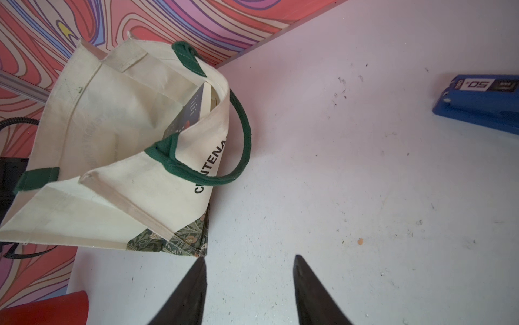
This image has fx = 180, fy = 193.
Q1. Before grasping the bag at (126, 140), does the gripper need to go left?
A1. yes

Q2. Given the gripper's current pointing direction, how far ahead of the fingertips is the bag at (126, 140)?
A2. 289 millimeters

